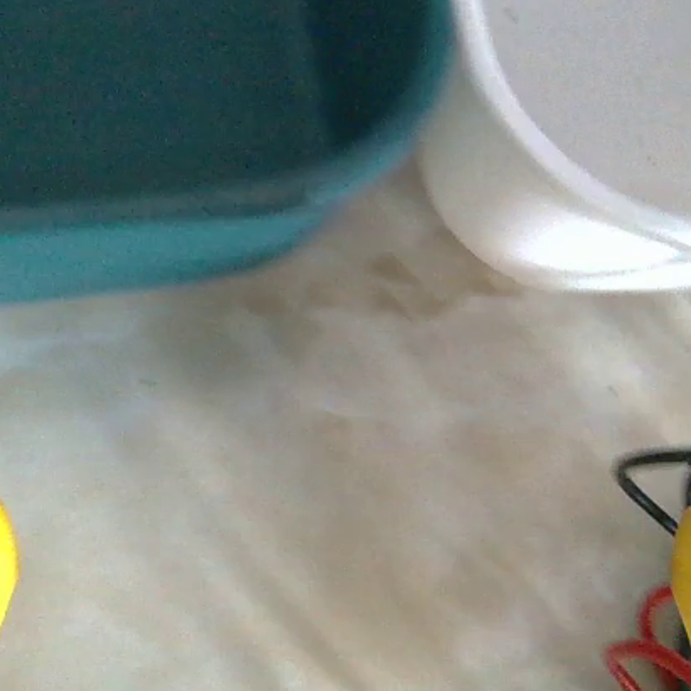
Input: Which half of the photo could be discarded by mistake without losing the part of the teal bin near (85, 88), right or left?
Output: right
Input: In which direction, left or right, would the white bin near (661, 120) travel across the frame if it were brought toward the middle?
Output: left
